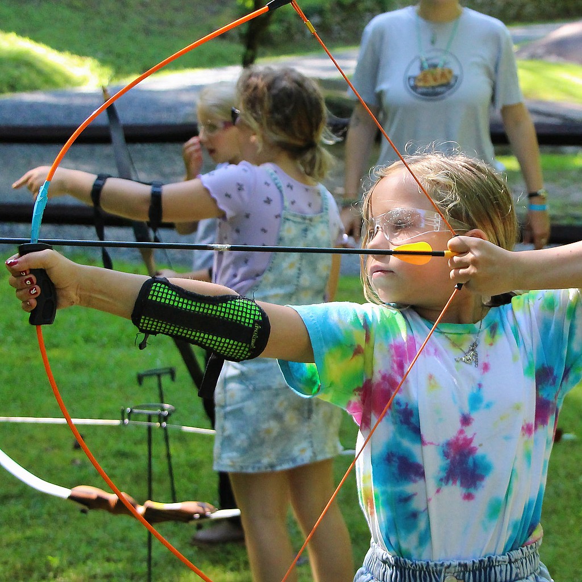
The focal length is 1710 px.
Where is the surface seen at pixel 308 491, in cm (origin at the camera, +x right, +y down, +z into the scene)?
(5, 52, 446)

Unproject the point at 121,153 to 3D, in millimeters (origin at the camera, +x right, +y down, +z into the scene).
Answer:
(-495, -401, 4980)

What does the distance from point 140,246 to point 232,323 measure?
179 millimetres

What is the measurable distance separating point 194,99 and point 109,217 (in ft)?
56.7

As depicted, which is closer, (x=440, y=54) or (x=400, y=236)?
(x=400, y=236)

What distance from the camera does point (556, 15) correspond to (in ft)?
132

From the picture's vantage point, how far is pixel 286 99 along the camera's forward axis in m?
4.54

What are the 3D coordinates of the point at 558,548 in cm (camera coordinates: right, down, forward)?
(88, 85, 564)

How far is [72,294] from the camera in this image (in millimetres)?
2480

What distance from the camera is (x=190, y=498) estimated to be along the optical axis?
6277 millimetres

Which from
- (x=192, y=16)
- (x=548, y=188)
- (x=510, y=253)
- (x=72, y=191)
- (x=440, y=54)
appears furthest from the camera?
(x=192, y=16)

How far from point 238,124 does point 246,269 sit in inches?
25.6

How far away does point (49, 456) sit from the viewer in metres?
7.00

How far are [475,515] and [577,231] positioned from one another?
4.50m

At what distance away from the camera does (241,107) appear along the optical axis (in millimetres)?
4680

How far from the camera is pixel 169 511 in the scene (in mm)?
4398

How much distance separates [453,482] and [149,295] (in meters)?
0.63

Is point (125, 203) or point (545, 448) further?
point (125, 203)

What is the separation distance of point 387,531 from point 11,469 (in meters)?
1.75

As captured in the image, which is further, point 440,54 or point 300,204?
point 440,54

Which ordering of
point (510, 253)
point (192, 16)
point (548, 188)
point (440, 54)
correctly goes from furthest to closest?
point (192, 16), point (548, 188), point (440, 54), point (510, 253)

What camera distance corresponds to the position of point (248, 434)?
4.27 m

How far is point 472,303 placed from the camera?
2998mm
